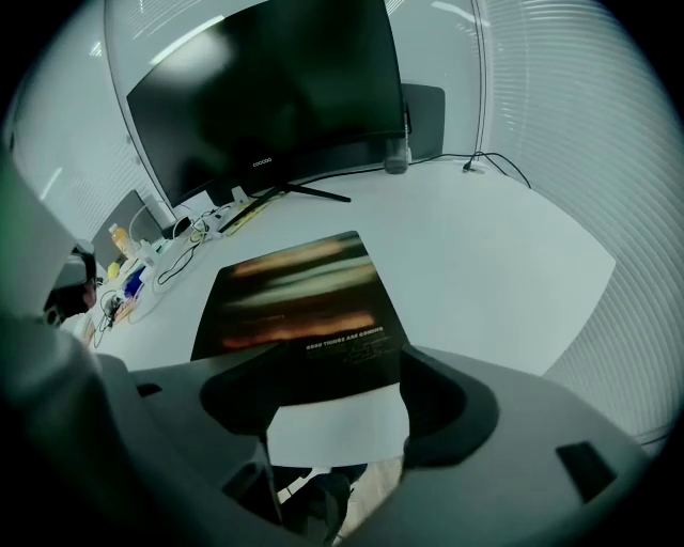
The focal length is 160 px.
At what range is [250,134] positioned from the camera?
9.43 inches

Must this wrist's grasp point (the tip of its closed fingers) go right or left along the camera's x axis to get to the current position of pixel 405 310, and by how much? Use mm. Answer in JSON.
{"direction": "right", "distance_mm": 66}

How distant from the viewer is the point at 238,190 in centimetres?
42.9

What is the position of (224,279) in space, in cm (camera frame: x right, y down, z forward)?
(-18.1, 1.3, 21.6)

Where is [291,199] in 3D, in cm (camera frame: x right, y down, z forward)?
(-13.3, -18.3, 38.4)

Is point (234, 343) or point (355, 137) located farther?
point (355, 137)

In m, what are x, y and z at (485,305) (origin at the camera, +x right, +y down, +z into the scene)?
(0.144, 0.035, 0.131)

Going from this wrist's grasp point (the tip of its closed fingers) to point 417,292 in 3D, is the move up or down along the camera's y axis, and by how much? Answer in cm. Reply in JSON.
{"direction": "up", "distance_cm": 3.1}

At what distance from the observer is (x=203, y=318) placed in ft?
0.560

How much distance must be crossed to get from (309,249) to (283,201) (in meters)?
0.242

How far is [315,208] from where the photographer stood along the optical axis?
317 millimetres

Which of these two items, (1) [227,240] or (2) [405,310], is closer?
(2) [405,310]

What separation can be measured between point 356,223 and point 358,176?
25.6 cm

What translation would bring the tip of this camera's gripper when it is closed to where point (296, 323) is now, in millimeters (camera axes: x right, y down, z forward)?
(-39, -1, 45)

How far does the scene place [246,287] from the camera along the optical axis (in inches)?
7.71

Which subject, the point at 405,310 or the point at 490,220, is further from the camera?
the point at 490,220

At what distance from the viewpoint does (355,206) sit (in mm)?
297

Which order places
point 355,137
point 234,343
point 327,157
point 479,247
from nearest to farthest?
1. point 234,343
2. point 479,247
3. point 355,137
4. point 327,157

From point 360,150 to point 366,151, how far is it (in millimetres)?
16

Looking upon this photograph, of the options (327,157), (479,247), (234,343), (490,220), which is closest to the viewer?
(234,343)

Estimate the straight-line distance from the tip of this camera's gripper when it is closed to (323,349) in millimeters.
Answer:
31

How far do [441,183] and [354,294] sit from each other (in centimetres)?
37.5

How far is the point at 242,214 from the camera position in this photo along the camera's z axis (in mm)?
356

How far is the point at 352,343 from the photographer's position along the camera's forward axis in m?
0.132

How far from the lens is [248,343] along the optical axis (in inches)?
5.61

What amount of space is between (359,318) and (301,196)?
0.358 meters

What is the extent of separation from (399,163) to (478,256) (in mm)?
344
